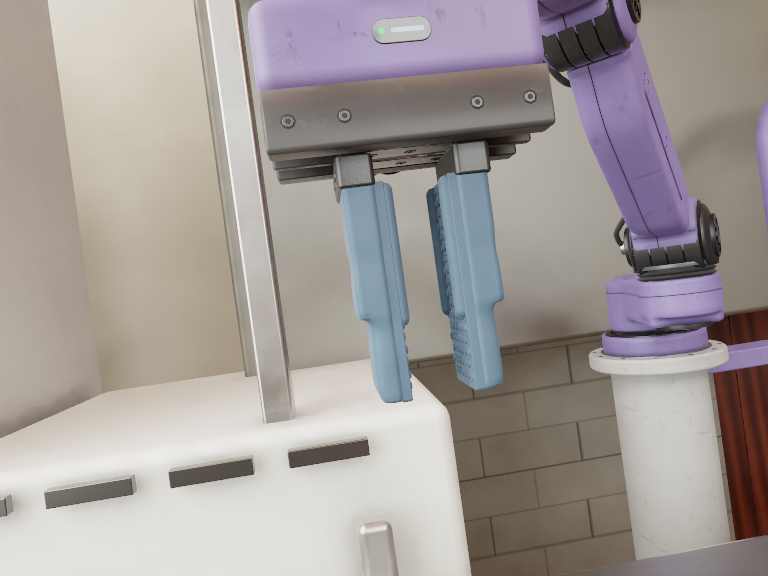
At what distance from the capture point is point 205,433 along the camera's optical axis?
0.52 m

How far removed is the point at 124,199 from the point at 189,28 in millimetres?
454

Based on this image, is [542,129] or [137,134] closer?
[542,129]

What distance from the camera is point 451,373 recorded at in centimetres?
138.5

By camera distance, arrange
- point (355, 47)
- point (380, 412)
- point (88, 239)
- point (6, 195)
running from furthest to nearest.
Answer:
point (88, 239) → point (6, 195) → point (380, 412) → point (355, 47)

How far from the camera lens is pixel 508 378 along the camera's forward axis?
1.40 m

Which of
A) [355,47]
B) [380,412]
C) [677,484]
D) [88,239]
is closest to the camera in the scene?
[355,47]

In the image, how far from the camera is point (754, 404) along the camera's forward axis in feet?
4.77

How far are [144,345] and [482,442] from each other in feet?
2.87

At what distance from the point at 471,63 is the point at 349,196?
5.8cm

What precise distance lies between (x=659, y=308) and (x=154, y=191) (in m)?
1.18

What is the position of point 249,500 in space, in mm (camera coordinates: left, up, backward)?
(119, -188, -485)

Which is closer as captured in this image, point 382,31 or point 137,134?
point 382,31

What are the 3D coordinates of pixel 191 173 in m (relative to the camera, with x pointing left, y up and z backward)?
(0.476, 0.283, -1.360)

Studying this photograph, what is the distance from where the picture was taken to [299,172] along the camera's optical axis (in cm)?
21.0

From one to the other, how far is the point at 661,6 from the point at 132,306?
4.196 feet

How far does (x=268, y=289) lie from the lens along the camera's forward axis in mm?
523

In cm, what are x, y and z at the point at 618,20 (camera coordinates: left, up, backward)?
(-16.3, 18.5, -38.1)

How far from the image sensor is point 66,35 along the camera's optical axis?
4.381 ft

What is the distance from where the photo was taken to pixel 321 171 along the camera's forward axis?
211 mm

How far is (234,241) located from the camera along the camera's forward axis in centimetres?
87.8

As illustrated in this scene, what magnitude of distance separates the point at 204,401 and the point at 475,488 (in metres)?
0.90

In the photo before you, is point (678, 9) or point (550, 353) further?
point (550, 353)
